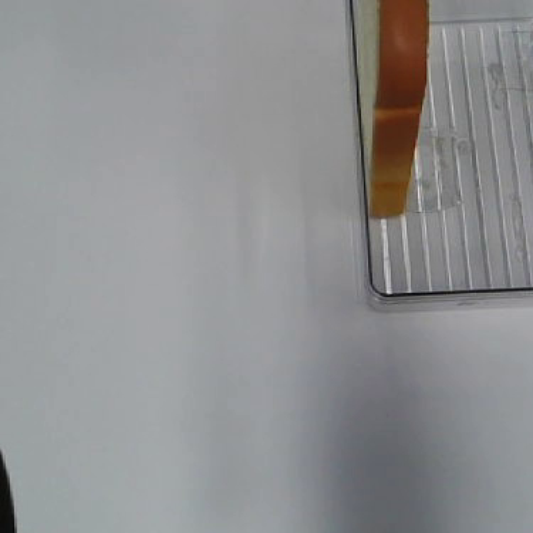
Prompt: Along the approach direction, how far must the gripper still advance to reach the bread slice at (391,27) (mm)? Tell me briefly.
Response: About 197 millimetres, forward only.

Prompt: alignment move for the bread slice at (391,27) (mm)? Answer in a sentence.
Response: Go 42 millimetres to the right and 78 millimetres up.

